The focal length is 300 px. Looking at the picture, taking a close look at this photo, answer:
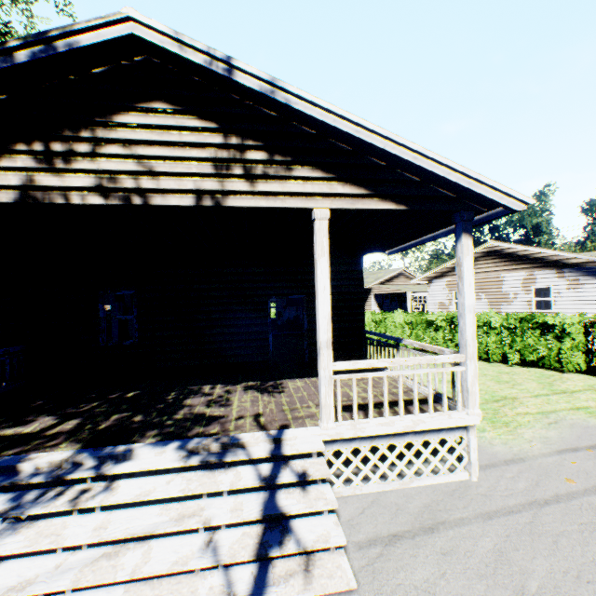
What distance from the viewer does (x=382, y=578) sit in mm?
3268

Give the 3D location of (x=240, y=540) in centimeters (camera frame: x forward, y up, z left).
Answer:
(337, -274, 65)

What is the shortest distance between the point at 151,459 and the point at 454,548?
401 cm

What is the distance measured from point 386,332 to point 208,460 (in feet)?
56.9

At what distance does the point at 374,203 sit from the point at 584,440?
662 cm

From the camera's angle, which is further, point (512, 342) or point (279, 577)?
point (512, 342)

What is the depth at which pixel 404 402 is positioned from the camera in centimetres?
590

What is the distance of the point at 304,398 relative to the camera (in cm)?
638

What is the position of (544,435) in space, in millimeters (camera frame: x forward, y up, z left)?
(6461, -2978, -5340)

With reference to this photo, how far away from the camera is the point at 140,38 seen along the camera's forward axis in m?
3.82

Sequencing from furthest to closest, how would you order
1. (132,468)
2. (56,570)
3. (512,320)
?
(512,320) → (132,468) → (56,570)

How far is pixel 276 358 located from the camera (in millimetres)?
10891

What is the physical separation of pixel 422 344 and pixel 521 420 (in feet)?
11.7

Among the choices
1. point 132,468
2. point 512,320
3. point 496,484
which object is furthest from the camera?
point 512,320

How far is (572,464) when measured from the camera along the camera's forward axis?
5336 millimetres

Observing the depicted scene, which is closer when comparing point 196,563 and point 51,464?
point 196,563

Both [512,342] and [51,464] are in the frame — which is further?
[512,342]

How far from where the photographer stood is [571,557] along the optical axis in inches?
136

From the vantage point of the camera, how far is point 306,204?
461 cm

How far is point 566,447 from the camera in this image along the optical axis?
5.93 meters

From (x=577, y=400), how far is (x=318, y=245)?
30.5 feet

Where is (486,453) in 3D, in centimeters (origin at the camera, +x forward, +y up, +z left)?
(581, -302, -368)

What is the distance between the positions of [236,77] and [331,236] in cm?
345
